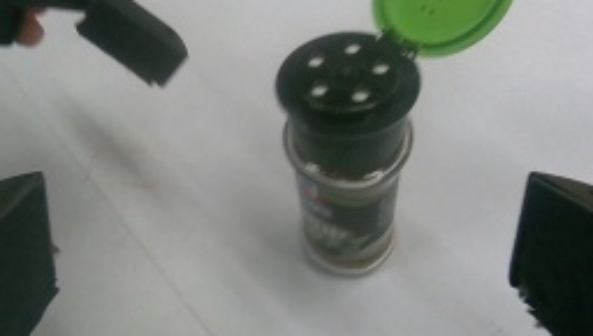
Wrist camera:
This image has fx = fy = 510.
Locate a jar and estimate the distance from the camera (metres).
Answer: (348, 191), 0.164 m
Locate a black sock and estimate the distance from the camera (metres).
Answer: I don't see any black sock in this image.
